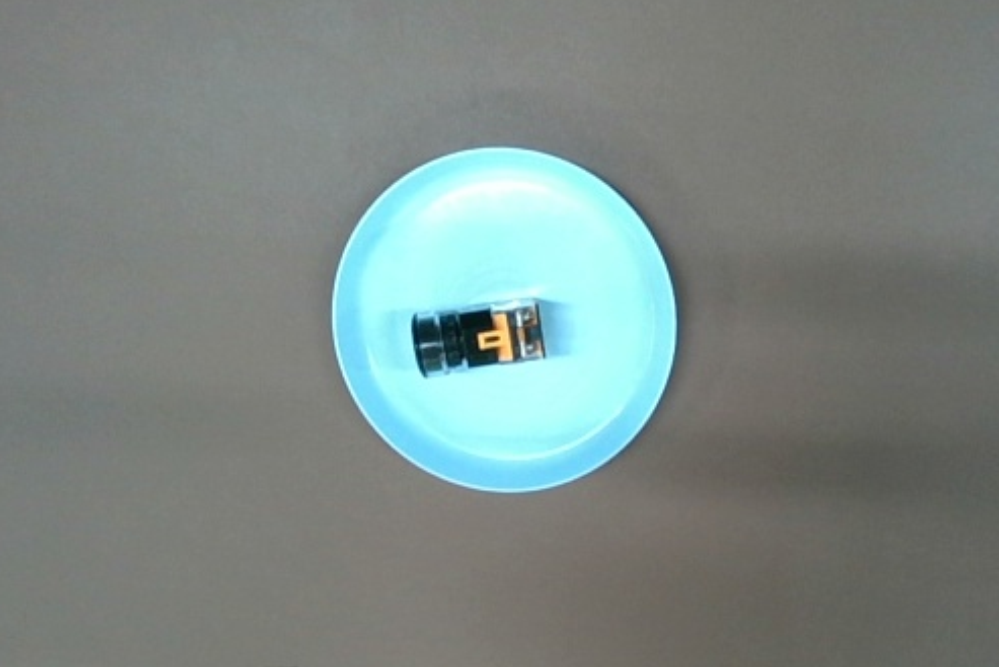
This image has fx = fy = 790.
Any idea how wide the plate is, in cm? Format: JSON
=> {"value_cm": 18.6}
How much is the distance from the plate at (519, 442) to the switch at (481, 339), in cm? Format: JSON
=> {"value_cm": 7.7}
